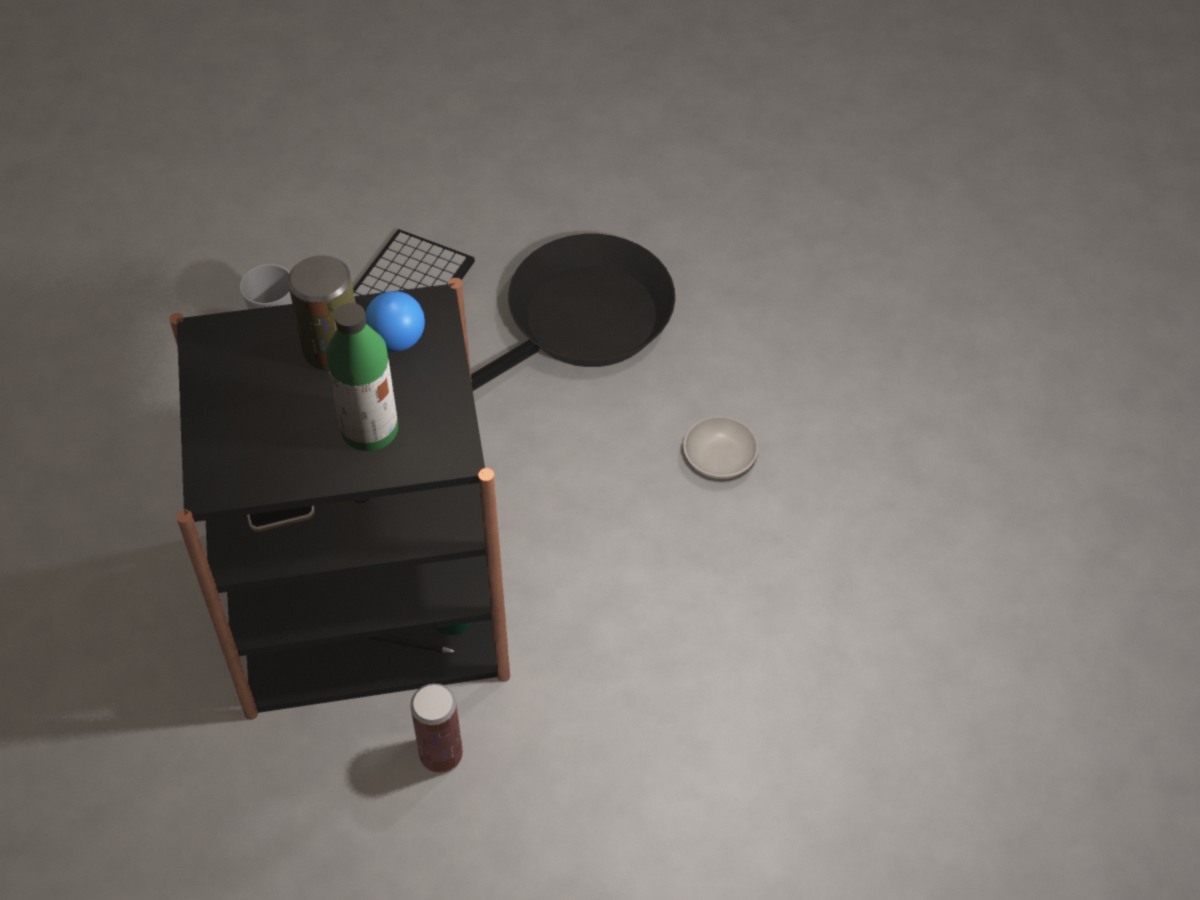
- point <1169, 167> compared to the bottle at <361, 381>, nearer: The bottle at <361, 381>
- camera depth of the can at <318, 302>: 1.83 m
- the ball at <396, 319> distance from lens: 1.90 m
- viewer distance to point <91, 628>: 2.24 m
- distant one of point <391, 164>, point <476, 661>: Point <391, 164>
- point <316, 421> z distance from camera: 1.89 m
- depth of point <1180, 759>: 2.14 m
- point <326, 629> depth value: 2.06 m
